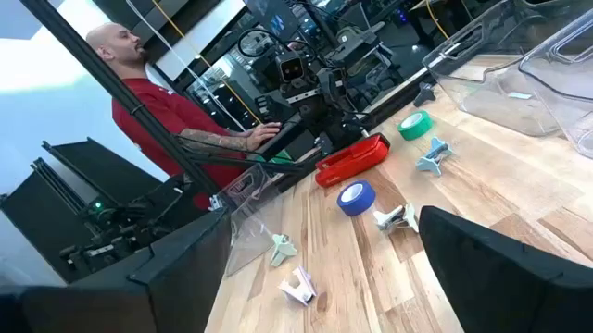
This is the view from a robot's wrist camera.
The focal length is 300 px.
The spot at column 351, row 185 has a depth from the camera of 0.5 metres.
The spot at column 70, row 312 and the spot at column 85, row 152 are 3.3 metres apart.
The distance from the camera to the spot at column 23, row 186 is 2.5 metres.
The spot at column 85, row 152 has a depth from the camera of 2.7 metres.
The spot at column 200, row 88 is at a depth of 3.5 metres.
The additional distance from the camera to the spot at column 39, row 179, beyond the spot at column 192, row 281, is 2.4 metres.
